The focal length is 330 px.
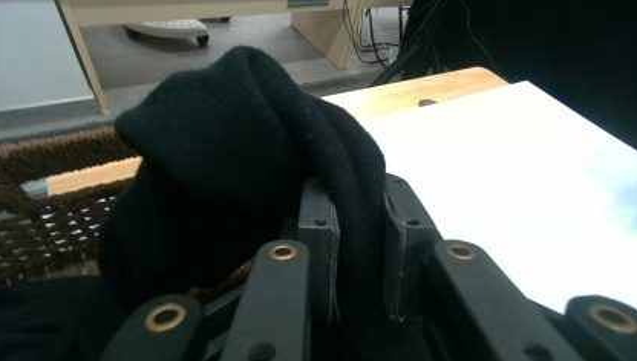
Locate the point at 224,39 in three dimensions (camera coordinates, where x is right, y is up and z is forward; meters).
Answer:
(-0.520, 0.782, 1.819)

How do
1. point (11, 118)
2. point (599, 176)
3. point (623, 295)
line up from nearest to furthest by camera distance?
point (623, 295) < point (599, 176) < point (11, 118)

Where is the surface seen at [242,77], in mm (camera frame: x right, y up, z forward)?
(-21, 29, 91)

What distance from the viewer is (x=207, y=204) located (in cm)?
10.0

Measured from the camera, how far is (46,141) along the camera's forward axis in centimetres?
19.8

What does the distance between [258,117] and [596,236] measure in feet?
1.551

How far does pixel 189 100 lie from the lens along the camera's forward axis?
94 millimetres

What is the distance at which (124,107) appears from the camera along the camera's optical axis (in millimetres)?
1291

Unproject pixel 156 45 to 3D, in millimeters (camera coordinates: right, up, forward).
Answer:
(-812, 682, 1651)

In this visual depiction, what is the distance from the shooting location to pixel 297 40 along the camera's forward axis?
6.416 ft

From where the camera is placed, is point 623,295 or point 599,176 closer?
point 623,295

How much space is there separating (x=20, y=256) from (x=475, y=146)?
0.523 meters

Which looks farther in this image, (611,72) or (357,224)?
(611,72)

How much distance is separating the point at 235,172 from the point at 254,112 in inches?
0.71

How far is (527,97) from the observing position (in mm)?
630

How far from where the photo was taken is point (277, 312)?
0.176ft

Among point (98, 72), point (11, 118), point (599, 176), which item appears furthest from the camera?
point (98, 72)

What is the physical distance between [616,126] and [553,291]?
3.131 ft

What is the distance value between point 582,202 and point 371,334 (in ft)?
1.592

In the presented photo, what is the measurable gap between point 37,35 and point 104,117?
317 mm

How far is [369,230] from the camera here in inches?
3.47

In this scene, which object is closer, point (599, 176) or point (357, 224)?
point (357, 224)

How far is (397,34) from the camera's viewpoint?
2.061 metres
